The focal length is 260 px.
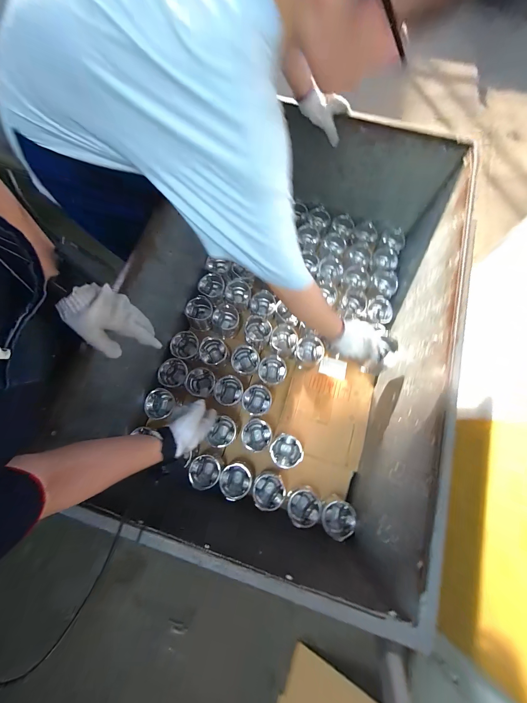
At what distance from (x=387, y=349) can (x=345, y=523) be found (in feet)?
1.629

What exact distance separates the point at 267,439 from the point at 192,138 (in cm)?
70.8

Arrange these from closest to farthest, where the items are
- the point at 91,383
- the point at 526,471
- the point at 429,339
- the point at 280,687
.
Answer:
the point at 91,383 → the point at 429,339 → the point at 280,687 → the point at 526,471

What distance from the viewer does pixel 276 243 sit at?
41.6 centimetres

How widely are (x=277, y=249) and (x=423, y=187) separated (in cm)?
71.7

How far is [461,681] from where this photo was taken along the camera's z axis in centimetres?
73.1

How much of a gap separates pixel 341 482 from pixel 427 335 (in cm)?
49.1

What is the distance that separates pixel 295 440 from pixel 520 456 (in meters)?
1.044

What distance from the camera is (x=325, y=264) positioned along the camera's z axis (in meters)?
0.940

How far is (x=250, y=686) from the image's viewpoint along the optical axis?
1.004 meters

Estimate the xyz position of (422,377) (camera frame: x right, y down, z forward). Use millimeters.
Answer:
(370, 60, 596)

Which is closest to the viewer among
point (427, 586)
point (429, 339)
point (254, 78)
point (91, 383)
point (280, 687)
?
point (254, 78)

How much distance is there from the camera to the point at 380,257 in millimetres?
1004

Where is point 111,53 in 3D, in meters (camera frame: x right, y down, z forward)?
(-0.180, -0.354, 0.303)

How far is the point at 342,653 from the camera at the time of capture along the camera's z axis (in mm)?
901

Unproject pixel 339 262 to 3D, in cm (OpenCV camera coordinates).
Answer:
(28.1, -33.1, 95.0)

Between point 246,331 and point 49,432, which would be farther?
point 246,331

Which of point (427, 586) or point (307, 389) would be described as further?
point (307, 389)

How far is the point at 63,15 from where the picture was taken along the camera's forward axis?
12.03 inches

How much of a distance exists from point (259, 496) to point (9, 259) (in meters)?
0.735

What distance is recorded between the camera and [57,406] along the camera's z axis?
470mm

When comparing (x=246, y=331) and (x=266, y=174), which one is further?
(x=246, y=331)

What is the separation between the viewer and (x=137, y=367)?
68.7cm
